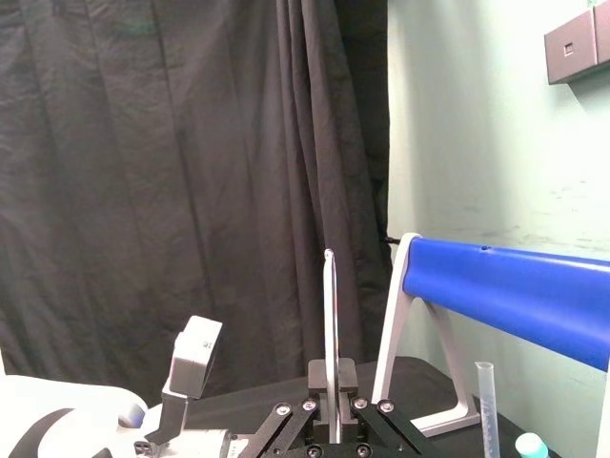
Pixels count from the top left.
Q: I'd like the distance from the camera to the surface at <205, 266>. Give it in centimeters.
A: About 114.2cm.
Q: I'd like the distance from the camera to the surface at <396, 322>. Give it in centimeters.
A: About 48.1cm.
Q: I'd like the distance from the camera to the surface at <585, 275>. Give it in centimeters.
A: About 25.4cm.
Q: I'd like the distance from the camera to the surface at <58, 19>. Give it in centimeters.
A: About 109.4cm.
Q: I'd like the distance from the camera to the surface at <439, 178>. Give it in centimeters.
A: About 106.5cm.
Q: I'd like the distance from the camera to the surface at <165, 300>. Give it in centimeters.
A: About 115.0cm.
